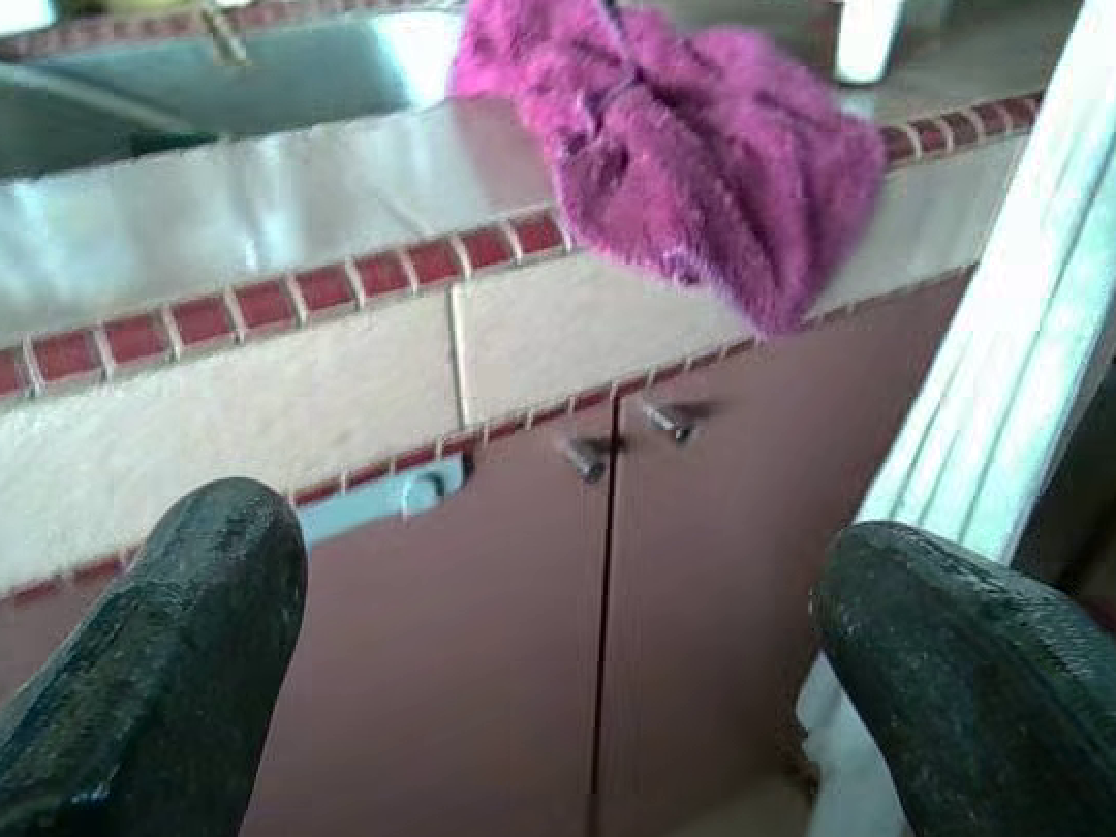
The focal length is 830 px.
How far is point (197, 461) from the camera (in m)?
0.273
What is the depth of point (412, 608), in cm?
46.1
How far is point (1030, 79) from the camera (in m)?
0.399
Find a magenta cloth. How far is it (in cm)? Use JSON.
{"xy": [685, 145], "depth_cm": 30.2}
